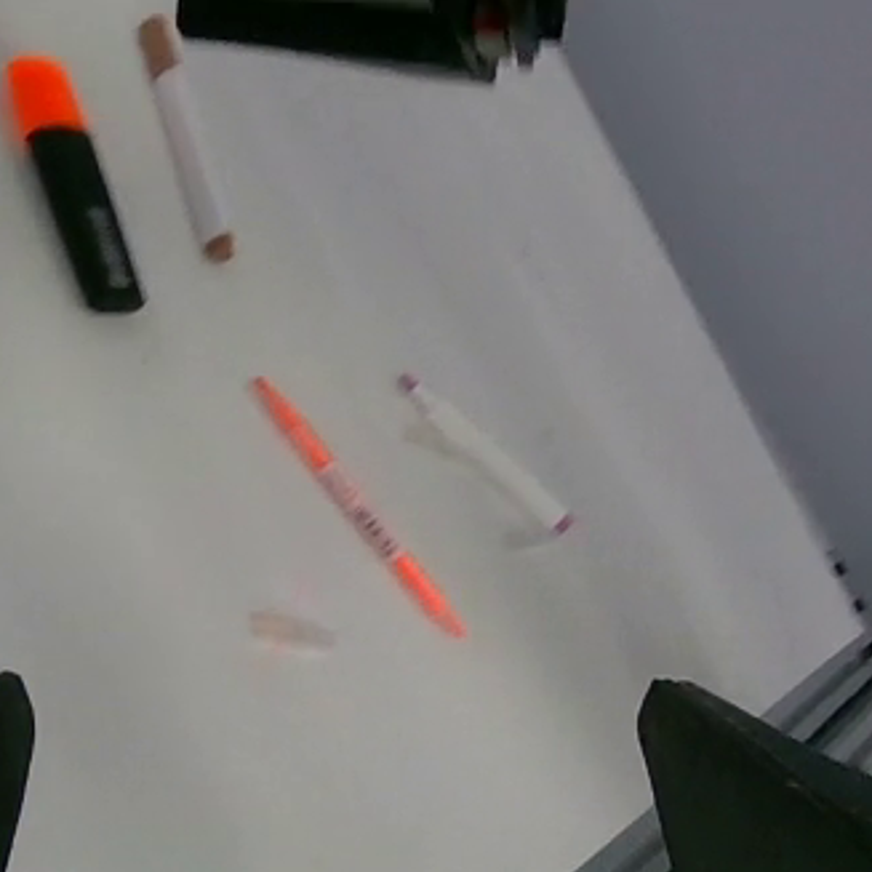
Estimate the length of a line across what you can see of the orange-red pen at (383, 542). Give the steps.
Physical size: about 13.6 cm
Opposite edges: (257, 380), (457, 637)
Apparent size = sqrt((457 - 257)^2 + (637 - 380)^2) = 326 px
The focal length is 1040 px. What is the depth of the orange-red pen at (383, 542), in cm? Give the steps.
Depth = focal length * physical size / apparent size = 1040 * 13.6 / 326 = 43.4 cm
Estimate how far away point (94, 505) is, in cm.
35.8
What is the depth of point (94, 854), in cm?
31.2
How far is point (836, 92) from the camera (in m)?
0.715
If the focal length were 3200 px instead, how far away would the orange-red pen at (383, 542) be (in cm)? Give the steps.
Depth = focal length * physical size / apparent size = 3200 * 13.6 / 326 = 133.5 cm
